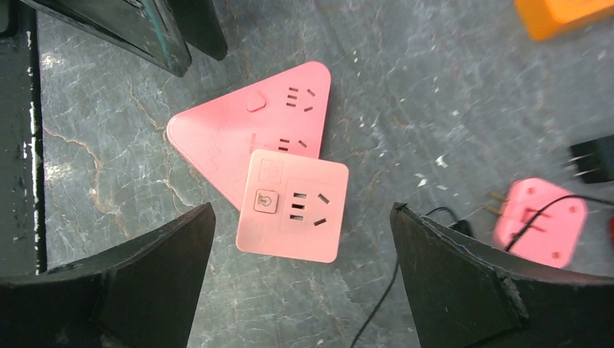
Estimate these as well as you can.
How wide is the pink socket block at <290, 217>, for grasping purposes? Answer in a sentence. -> That'd be about 5.7 centimeters.
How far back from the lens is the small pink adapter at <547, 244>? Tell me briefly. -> Roughly 24.7 centimeters.
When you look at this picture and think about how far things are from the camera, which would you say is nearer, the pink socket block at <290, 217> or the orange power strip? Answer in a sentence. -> The pink socket block is nearer the lens.
